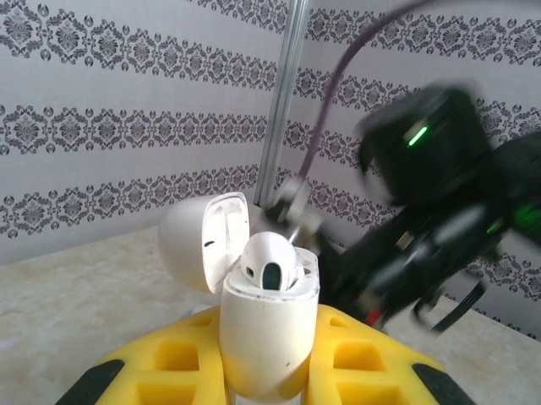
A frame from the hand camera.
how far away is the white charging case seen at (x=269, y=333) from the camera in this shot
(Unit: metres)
0.061 metres.

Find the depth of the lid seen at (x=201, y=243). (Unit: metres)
0.070 metres.

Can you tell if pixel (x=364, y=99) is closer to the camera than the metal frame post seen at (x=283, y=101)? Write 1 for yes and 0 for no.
1

